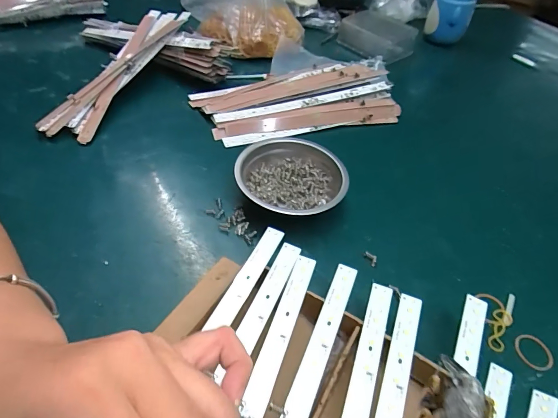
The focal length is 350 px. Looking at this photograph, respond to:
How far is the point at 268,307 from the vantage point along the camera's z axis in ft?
0.95

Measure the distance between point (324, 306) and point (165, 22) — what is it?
1.760 feet

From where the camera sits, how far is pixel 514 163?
526 millimetres

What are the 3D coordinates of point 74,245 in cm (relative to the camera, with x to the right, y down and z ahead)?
(-20.7, 3.7, 35.3)

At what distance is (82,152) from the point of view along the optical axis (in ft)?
1.46

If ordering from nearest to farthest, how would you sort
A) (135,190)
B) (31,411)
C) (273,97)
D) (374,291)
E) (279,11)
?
(31,411)
(374,291)
(135,190)
(273,97)
(279,11)

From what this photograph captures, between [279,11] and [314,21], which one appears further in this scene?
[314,21]

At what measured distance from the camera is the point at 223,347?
18.3 centimetres

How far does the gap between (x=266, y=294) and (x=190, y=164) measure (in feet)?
0.75

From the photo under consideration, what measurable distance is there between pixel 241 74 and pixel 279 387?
1.718 ft

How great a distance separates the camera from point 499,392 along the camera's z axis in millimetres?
293

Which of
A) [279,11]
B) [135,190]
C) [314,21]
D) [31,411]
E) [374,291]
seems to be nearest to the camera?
[31,411]

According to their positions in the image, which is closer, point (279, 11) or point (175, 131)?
point (175, 131)

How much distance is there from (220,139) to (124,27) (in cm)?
31.1

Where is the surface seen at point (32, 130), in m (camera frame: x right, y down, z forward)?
(-0.322, -0.102, 0.456)

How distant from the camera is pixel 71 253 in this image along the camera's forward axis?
34.6 cm

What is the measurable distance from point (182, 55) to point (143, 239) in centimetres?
33.3

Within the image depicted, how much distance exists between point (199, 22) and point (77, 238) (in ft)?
1.87

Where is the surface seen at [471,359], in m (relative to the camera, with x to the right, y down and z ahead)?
(0.152, 0.119, 0.277)

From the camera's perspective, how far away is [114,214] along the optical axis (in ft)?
1.26

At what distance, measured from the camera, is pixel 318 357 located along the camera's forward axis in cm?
26.7

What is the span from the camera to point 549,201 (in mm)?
469

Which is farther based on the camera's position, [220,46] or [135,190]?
[220,46]
